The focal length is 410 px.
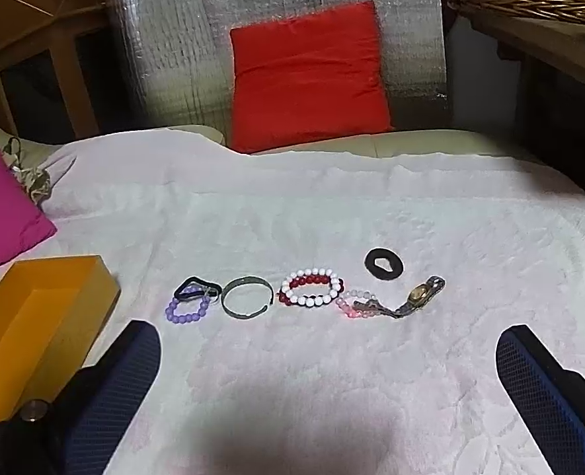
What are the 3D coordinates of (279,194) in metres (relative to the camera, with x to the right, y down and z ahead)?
(-0.023, -0.073, 0.689)

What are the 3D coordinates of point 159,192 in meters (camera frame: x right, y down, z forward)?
(-0.269, -0.087, 0.787)

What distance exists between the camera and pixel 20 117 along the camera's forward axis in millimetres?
1123

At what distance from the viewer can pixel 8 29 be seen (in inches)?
36.46

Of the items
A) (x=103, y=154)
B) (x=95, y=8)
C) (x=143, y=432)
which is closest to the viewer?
(x=143, y=432)

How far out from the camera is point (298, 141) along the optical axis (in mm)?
966

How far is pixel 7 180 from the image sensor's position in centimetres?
75.9

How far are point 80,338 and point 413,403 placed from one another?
0.385m

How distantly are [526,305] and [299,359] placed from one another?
0.821 feet

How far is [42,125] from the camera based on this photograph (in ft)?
3.717

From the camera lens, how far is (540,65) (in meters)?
0.916

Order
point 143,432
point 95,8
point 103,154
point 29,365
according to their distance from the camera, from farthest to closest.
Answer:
point 95,8 → point 103,154 → point 29,365 → point 143,432

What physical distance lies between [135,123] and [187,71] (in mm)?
276

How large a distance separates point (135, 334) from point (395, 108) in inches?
46.11

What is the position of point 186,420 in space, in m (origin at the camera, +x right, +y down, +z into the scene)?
(-0.105, 0.179, 0.359)

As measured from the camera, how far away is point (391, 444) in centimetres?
30.5

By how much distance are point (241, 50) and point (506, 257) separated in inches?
36.05

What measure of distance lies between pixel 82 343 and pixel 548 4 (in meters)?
0.904

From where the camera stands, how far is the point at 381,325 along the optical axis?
1.366 feet

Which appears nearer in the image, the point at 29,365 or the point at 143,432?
the point at 143,432

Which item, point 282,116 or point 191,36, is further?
point 191,36

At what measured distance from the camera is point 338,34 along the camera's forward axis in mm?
973

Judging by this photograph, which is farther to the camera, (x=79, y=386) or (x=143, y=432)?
(x=143, y=432)
